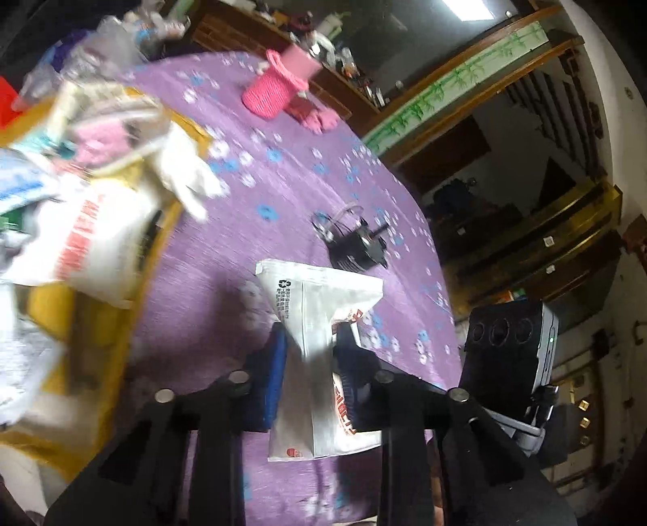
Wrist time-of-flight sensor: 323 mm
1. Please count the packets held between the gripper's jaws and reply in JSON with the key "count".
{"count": 1}
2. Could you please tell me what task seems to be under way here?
Picking up a packet
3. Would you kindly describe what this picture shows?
A black gripper holds a white packet over a table with a purple flowered cloth, with a yellow container full of packets on the left and a pink knitted item and a small black object further back.
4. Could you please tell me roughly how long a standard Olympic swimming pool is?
About 50 metres
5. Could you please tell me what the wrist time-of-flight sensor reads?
The wrist time-of-flight sensor reads 323 mm.
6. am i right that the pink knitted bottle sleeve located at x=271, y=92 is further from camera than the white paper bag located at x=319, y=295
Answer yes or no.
yes
